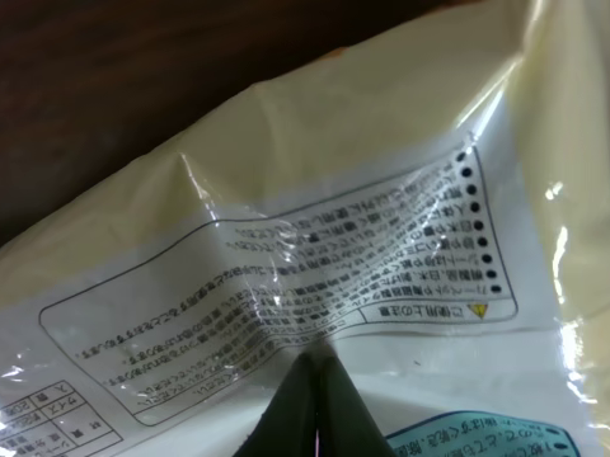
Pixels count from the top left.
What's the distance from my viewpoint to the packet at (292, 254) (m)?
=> 0.08m
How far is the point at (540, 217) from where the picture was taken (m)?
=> 0.08m
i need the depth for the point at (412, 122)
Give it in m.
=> 0.07m
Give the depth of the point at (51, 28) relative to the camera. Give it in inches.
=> 3in
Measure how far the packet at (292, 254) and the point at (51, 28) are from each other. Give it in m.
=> 0.07m
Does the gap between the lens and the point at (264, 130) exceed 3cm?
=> yep
